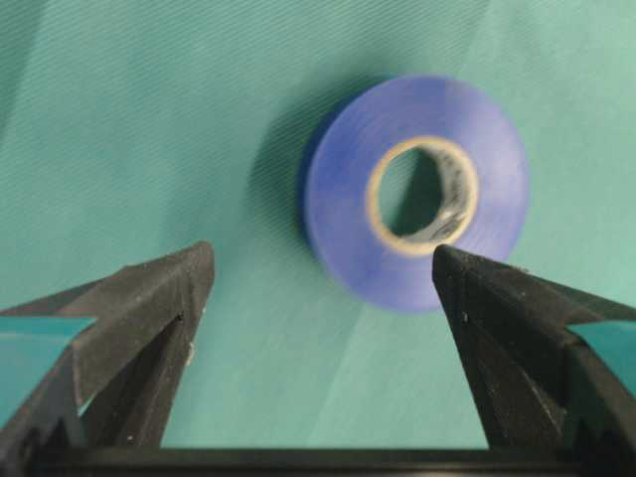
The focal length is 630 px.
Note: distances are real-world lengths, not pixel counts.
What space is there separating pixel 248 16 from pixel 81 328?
4.96 inches

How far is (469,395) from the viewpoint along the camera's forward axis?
0.768ft

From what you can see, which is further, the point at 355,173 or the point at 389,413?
the point at 389,413

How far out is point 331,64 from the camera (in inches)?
8.00

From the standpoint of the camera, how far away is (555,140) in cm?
22.7

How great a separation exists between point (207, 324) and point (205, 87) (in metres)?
0.075

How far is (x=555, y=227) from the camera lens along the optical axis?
23.2cm

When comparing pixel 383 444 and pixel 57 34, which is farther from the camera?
pixel 383 444

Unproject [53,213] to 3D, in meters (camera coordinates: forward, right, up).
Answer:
(0.189, -0.076, 0.006)

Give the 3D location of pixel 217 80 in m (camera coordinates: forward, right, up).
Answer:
(0.195, -0.028, 0.047)

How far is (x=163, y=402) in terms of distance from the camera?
0.443 feet

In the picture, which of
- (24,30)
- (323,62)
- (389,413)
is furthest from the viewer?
(389,413)

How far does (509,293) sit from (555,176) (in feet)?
0.422

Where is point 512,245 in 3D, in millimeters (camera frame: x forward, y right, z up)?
(208, 67, -4)

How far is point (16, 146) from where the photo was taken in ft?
0.603

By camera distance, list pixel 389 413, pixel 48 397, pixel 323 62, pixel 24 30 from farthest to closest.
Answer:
1. pixel 389 413
2. pixel 323 62
3. pixel 24 30
4. pixel 48 397

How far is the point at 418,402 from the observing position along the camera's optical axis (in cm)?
22.9

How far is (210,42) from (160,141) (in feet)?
0.111

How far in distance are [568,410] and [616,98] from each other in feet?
0.578

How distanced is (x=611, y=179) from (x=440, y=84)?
87 mm

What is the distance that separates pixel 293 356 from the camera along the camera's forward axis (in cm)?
21.5

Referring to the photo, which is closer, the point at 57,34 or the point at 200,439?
the point at 57,34

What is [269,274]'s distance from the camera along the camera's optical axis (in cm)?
20.9
